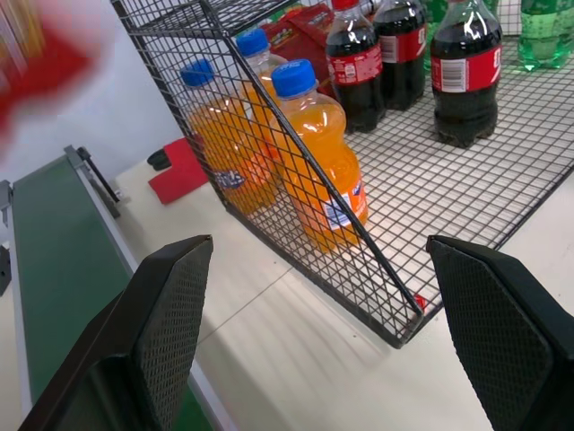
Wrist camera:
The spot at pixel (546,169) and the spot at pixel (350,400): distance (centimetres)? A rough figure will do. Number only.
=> 27
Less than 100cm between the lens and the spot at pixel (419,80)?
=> Yes.
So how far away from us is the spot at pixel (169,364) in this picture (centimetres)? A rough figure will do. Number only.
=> 7
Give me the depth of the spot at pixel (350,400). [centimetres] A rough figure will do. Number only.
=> 22
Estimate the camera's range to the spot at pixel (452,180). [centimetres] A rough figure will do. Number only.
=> 34
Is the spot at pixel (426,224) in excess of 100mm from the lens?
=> Yes.
